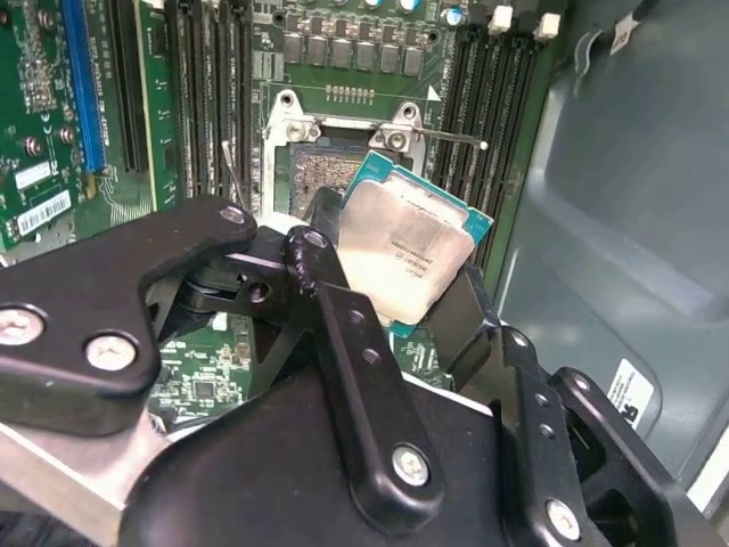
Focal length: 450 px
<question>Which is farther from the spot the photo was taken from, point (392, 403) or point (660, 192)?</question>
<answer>point (660, 192)</answer>
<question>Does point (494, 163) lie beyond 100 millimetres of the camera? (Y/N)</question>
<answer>Y</answer>
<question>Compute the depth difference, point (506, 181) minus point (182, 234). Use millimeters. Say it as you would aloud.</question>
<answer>one hundred thirty-two millimetres</answer>
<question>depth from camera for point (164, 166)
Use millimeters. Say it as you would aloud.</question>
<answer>one hundred ninety-four millimetres</answer>
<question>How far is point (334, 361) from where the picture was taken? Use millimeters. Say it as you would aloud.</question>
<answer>seventy-seven millimetres</answer>
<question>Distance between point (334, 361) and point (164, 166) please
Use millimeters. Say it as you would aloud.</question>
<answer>one hundred fifty-four millimetres</answer>
